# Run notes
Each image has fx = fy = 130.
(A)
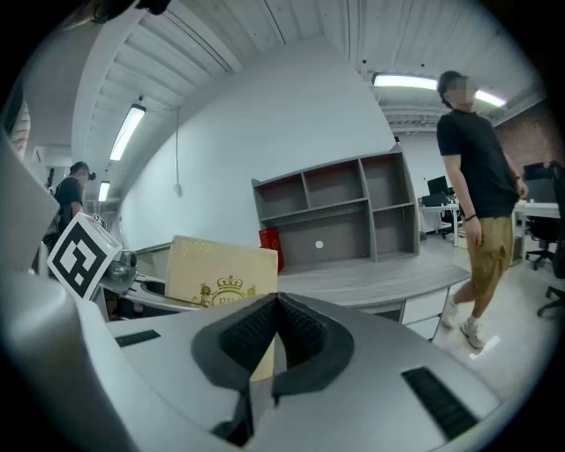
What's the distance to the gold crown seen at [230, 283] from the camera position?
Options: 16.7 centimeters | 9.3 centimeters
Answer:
16.7 centimeters
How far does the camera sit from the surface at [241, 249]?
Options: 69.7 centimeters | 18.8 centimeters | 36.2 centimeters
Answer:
18.8 centimeters
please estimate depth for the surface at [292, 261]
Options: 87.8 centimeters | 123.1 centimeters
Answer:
87.8 centimeters
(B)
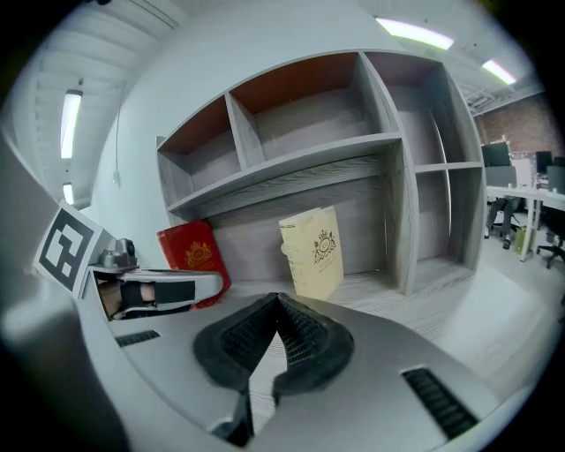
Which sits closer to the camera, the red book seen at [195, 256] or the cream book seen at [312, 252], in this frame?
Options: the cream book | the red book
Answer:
the cream book
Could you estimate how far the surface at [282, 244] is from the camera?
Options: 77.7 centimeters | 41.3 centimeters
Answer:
41.3 centimeters
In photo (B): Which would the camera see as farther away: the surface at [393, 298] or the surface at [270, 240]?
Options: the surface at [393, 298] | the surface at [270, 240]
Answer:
the surface at [270, 240]
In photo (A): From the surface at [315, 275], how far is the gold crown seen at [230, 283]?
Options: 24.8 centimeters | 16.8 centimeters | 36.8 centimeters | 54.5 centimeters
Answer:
54.5 centimeters
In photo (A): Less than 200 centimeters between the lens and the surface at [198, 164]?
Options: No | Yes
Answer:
Yes
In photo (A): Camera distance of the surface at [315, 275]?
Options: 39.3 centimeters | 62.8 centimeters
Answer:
62.8 centimeters
